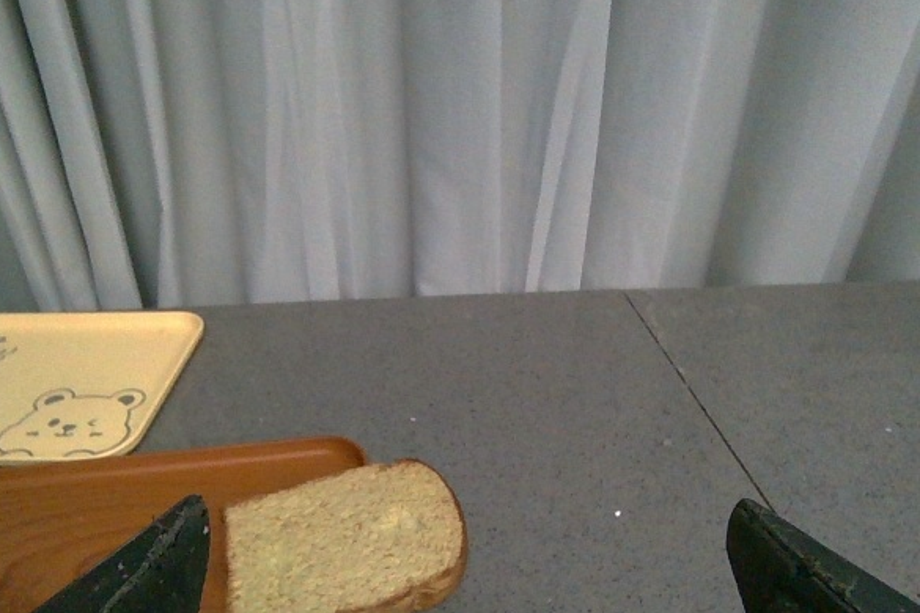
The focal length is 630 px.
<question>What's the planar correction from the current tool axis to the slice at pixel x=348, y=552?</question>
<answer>left 4.8 cm and down 19.9 cm</answer>
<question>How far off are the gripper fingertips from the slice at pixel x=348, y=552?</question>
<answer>27.6 cm</answer>
